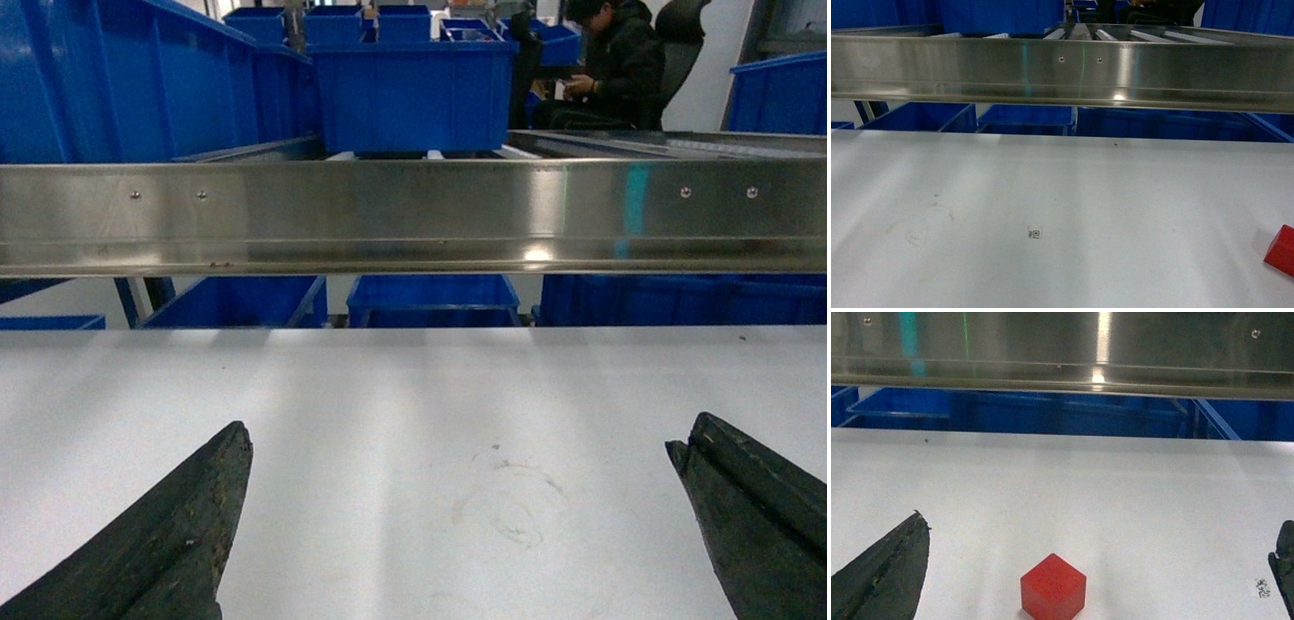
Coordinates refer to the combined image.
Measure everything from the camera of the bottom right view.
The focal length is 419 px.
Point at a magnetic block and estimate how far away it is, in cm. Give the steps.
Position in the image: (1052, 593)
Edge pixels: (1031, 615), (1075, 568)
Size in pixels = √((1075 − 1031)² + (615 − 568)²) = 64 px
Actual size ≈ 4.8 cm
Distance = focal length × actual size / size in pixels = 419 × 4.8 / 64 = 31.4 cm
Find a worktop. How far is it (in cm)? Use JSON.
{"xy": [1159, 491], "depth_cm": 44.8}
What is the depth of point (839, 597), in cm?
7.1
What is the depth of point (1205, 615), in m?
0.319
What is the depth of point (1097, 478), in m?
0.467
